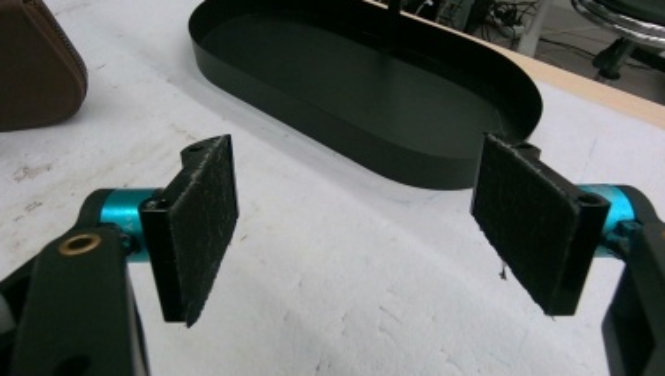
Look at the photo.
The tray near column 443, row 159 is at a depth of 22.8 cm.
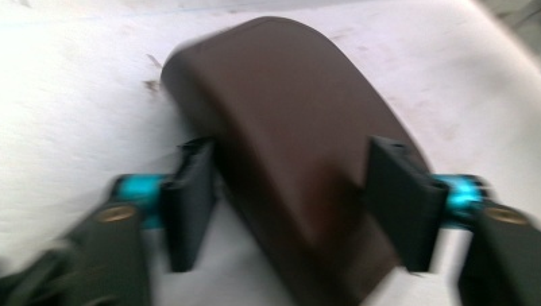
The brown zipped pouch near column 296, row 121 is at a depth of 9.6 cm.
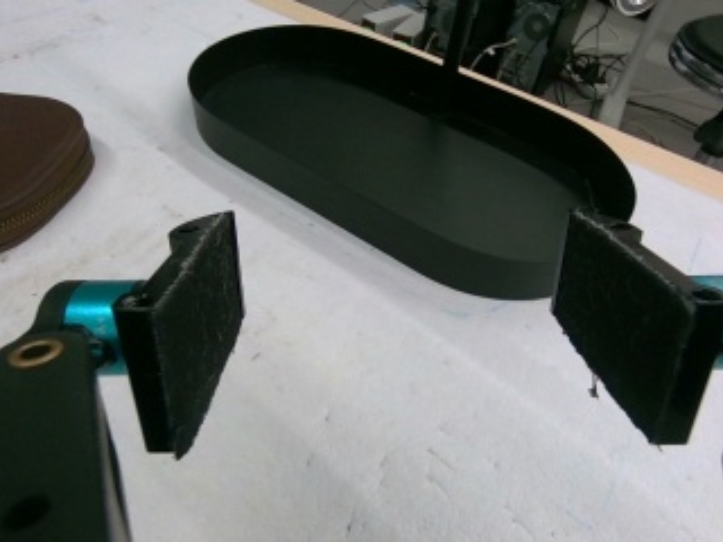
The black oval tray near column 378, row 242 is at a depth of 26.4 cm.
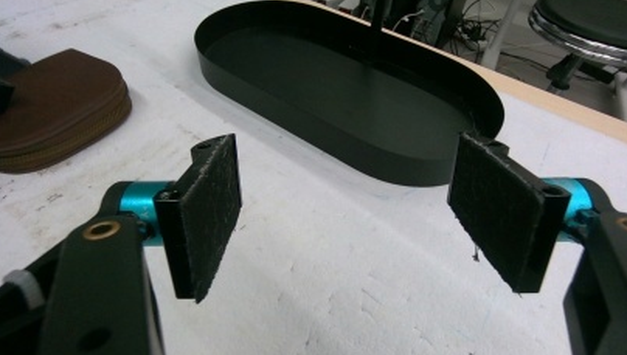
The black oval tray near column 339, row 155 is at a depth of 25.9 cm.
